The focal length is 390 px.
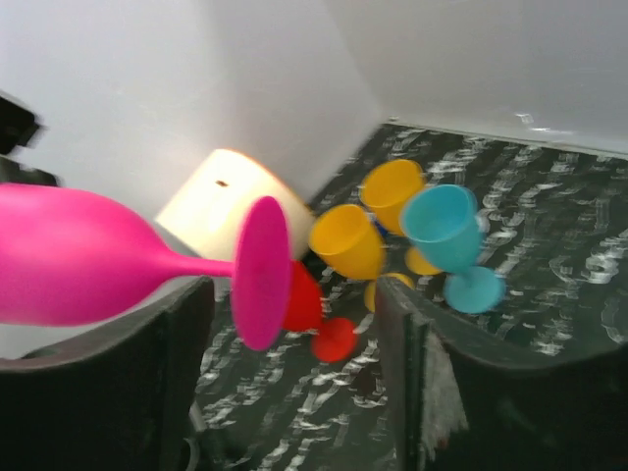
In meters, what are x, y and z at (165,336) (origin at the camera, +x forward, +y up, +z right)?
(0.095, -0.024, -0.037)

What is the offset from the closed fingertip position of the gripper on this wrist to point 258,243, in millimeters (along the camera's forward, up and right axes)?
(32, 15, -18)

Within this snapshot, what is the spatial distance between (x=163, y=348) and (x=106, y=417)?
0.090 ft

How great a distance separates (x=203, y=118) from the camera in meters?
0.732

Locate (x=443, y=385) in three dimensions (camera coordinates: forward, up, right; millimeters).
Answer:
(78, -30, 26)

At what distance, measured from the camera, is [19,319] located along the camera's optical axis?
7.72 inches

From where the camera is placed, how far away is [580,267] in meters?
0.473

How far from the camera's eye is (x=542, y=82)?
57.8 centimetres

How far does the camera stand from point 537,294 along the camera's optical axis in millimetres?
481

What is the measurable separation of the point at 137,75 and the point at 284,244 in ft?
1.950

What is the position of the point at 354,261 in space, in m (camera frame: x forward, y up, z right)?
(0.494, -0.028, 0.051)

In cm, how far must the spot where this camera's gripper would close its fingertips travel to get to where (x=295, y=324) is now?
36.4

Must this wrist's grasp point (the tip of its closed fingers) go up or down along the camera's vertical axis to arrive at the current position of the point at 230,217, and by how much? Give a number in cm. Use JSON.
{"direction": "up", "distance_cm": 5.0}

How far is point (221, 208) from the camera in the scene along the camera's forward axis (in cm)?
58.4

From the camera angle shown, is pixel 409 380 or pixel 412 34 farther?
pixel 412 34

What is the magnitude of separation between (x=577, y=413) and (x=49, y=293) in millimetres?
213

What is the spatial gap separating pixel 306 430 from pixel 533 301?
344mm

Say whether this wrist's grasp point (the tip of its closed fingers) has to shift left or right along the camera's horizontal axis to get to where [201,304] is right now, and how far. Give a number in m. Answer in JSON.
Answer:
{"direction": "left", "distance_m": 0.030}

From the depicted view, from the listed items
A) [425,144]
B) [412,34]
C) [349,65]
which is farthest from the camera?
[349,65]

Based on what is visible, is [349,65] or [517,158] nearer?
[517,158]

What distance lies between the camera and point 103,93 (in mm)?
634

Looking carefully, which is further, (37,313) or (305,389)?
(305,389)

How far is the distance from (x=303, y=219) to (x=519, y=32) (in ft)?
1.374

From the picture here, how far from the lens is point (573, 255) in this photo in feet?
1.598

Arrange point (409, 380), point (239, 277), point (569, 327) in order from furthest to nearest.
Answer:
point (569, 327) > point (239, 277) > point (409, 380)

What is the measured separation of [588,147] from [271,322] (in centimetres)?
60.5

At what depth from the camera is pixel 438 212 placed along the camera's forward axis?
1.529ft
